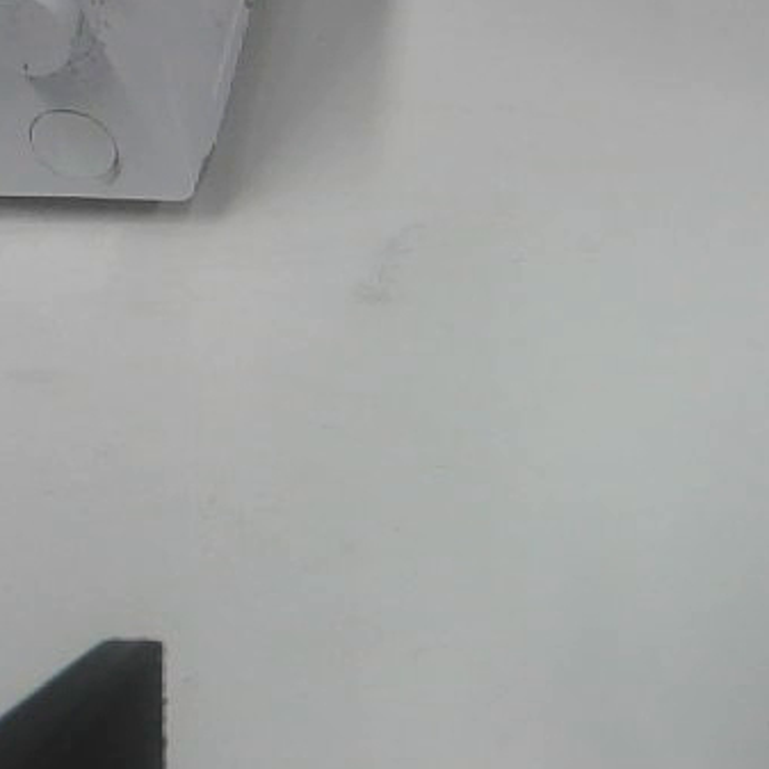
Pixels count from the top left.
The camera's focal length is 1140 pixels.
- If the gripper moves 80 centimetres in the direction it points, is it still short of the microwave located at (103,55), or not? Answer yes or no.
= no
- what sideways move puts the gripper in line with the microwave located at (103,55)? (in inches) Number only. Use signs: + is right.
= -5.7
